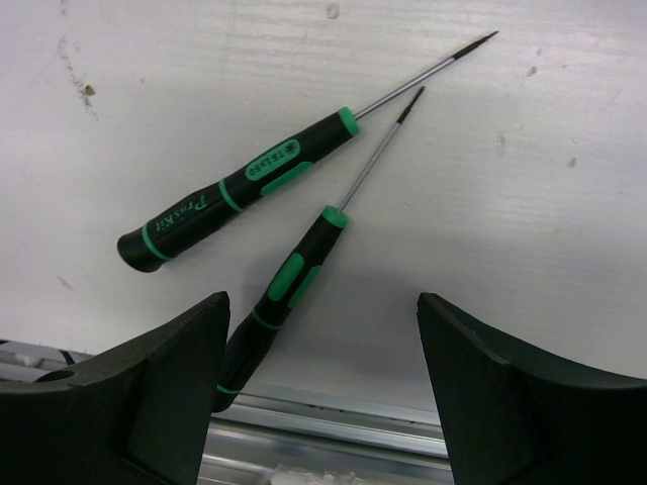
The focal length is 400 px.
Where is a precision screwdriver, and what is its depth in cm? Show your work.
Position in the image: (209, 207)
Opposite edges: (125, 261), (497, 31)
Size in the image = √((497 − 125)² + (261 − 31)²) = 437 px
Real size ≈ 14.7 cm
Depth = focal length × real size ÷ size in the image = 400 × 14.7 ÷ 437 = 13.5 cm
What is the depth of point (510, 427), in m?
0.08
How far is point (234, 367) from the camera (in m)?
0.16
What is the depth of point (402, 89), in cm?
12.9
